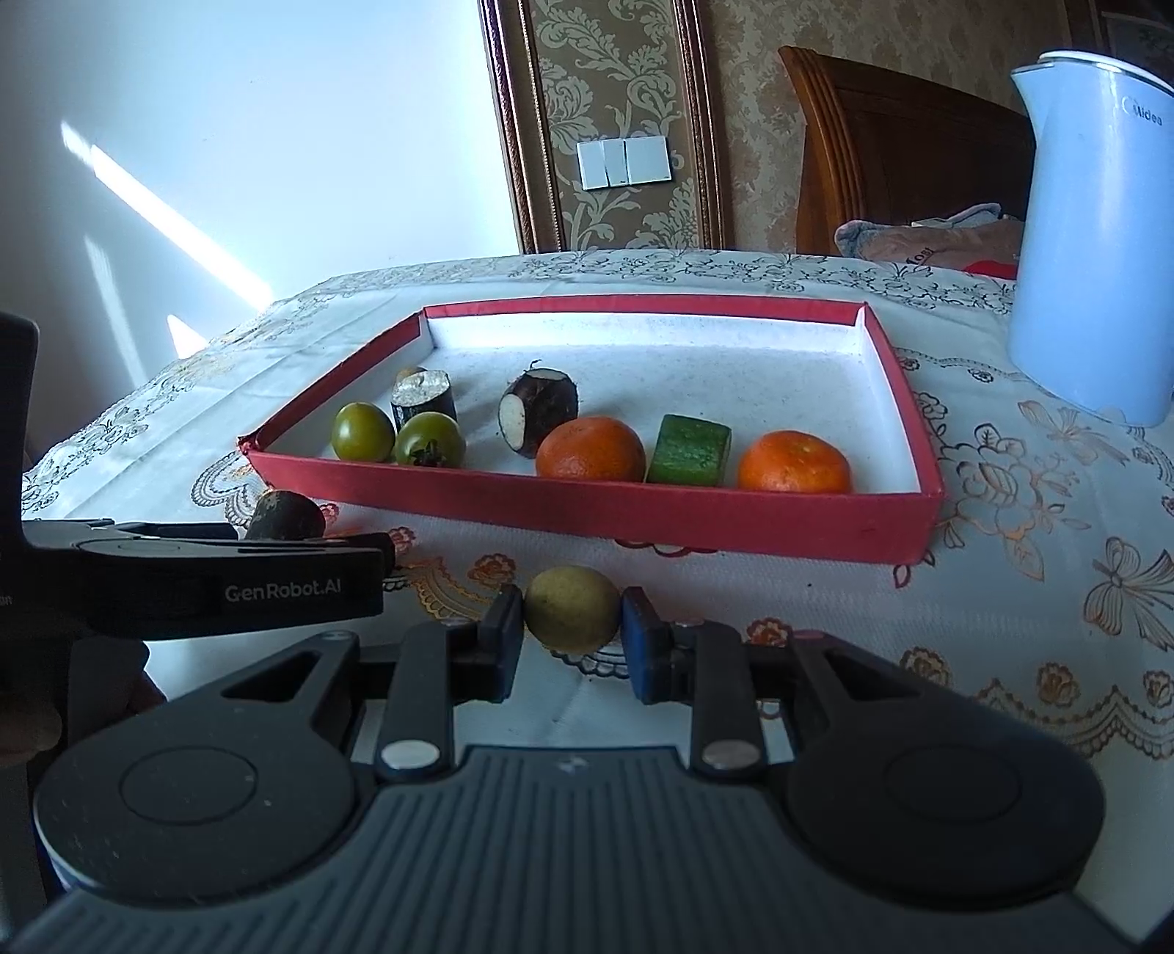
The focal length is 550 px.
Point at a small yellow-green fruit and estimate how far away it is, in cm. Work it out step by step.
Pixel: (571, 607)
Opposite edges: (572, 565), (572, 655)
Apparent span = 655 - 565 = 90 px
True span ≈ 2.4 cm
Depth = focal length × true span / apparent span = 550 × 2.4 / 90 = 14.7 cm
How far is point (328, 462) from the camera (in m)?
0.231
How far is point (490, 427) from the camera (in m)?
0.299
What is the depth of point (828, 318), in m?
0.303
